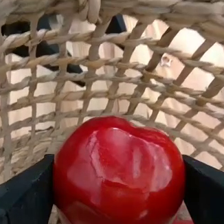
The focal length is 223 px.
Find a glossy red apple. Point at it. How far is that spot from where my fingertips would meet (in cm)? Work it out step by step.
Where the fingertips would meet: at (120, 163), depth ≈ 10.9 cm
Glossy red apple: at (117, 180), depth ≈ 8.2 cm
Forward = object depth − fingertip depth = 8.2 − 10.9 = -2.7 cm
Right of the fingertips ≈ -0.4 cm
Down from the fingertips ≈ 0.2 cm
Straight-line distance = √(forward² + right² + down²) = √((-2.7)² + (-0.4)² + 0.2²) = 2.7 cm
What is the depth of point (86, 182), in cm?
8.3
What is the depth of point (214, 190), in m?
0.077
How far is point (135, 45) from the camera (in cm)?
14.4
